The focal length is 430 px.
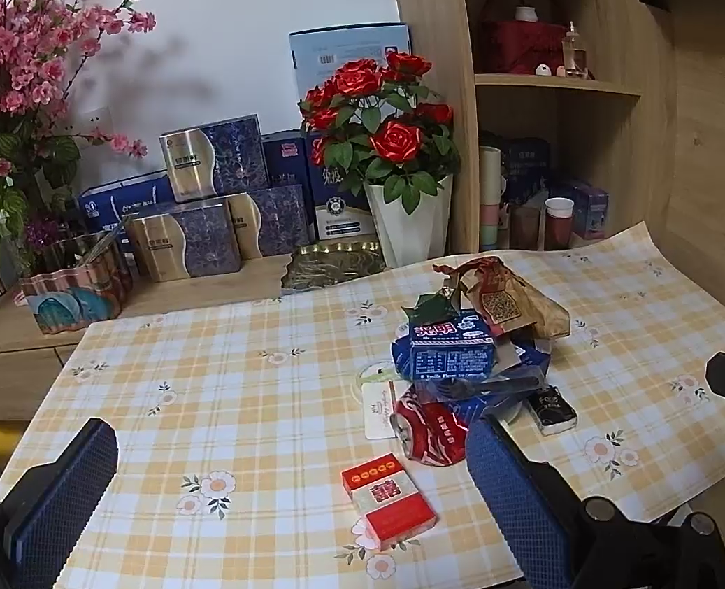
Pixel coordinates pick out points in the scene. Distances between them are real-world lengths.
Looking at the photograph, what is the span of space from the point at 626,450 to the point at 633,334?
24.6 cm

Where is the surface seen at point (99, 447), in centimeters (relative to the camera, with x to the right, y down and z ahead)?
(-6.4, 3.9, 8.8)

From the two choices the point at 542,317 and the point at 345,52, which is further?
the point at 345,52

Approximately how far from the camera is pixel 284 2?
842 mm

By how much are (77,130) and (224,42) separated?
1.493 feet

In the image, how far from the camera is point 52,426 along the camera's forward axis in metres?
0.471

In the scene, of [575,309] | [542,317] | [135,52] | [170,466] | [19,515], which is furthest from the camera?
[135,52]

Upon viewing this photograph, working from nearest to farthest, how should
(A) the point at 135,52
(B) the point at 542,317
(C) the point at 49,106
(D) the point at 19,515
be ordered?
(D) the point at 19,515 < (B) the point at 542,317 < (C) the point at 49,106 < (A) the point at 135,52

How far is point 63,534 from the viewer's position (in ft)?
0.212

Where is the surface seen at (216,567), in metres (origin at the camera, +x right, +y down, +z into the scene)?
(-0.124, 0.254, 0.322)

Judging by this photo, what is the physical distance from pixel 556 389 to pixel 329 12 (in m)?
0.923

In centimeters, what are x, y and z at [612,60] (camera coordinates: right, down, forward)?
(58.5, -50.6, 73.8)

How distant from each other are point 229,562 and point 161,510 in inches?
4.05

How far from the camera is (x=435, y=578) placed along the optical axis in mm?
313

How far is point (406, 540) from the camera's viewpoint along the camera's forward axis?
350mm

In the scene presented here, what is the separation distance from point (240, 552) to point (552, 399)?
14.99 inches

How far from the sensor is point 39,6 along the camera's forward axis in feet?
2.093

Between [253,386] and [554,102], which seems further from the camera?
[554,102]

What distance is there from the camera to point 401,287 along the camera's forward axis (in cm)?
75.9

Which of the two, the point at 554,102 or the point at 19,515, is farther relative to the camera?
the point at 554,102

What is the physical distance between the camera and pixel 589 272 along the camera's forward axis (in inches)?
30.11

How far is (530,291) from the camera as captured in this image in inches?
19.36

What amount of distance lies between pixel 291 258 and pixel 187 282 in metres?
0.244
